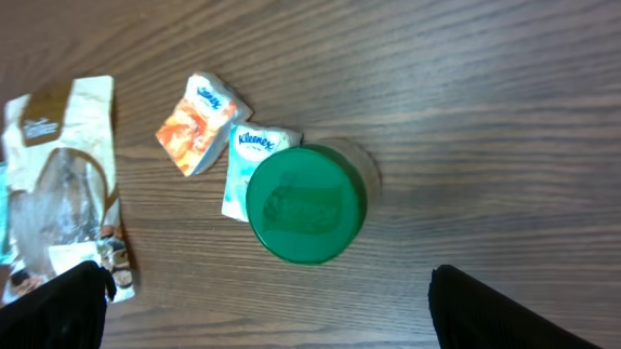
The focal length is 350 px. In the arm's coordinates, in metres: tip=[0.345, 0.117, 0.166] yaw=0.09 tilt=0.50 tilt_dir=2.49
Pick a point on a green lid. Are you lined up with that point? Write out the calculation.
Green lid: pixel (306, 197)
Spot straight below the gripper: (344, 203)
Error right in the picture ≈ -0.020 m
Error up in the picture ≈ 0.002 m
Picture right, in the arm's axes = (cos(yaw), sin(yaw)) = (cos(0.09), sin(0.09)) = (0.996, 0.090)
Picture up, in the arm's axes = (-sin(yaw), cos(yaw)) = (-0.090, 0.996)
Move = error right × picture right + error up × picture up = -0.020 × (0.996, 0.090) + 0.002 × (-0.090, 0.996) = (-0.020, 0.000) m
Goal = tip + move = (0.345, 0.117) + (-0.020, 0.000) = (0.325, 0.117) m
Distance to move = √((-0.020)² + 0.000²) = 0.02000 m
Lined up (within 0.02 m)? 0.02000 ≥ 0.02, so no
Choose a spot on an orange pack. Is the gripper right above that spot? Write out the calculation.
Orange pack: pixel (210, 107)
Spot straight below the gripper: (344, 203)
Error right in the picture ≈ -0.115 m
Error up in the picture ≈ 0.052 m
Picture right, in the arm's axes = (cos(yaw), sin(yaw)) = (cos(0.09), sin(0.09)) = (0.996, 0.090)
Picture up, in the arm's axes = (-sin(yaw), cos(yaw)) = (-0.090, 0.996)
Move = error right × picture right + error up × picture up = -0.115 × (0.996, 0.090) + 0.052 × (-0.090, 0.996) = (-0.119, 0.041) m
Goal = tip + move = (0.345, 0.117) + (-0.119, 0.041) = (0.226, 0.158) m
Distance to move = √((-0.119)² + 0.041²) = 0.126 m
Lined up (within 0.02 m)? 0.126 ≥ 0.02, so no
